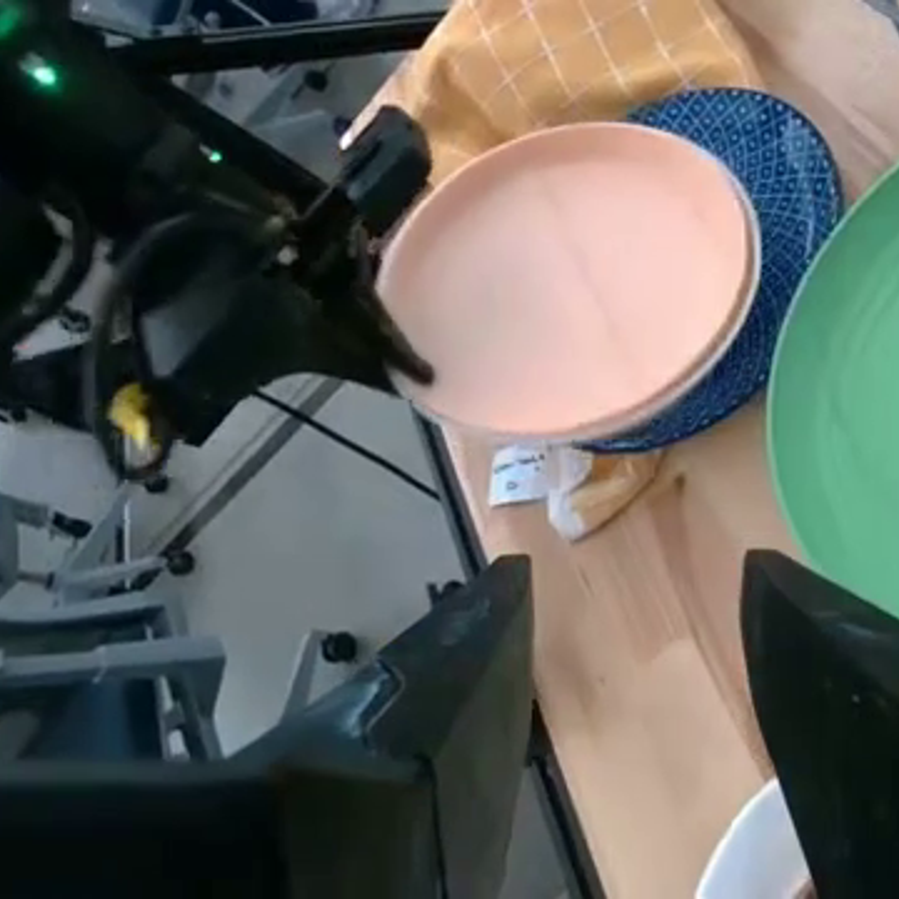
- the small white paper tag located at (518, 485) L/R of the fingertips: left
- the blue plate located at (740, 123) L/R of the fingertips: right
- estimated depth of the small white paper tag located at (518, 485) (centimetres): 49.0
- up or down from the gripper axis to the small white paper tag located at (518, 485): down
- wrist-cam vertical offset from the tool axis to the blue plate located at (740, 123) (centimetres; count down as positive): -6.5
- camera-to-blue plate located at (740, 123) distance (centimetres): 42.7
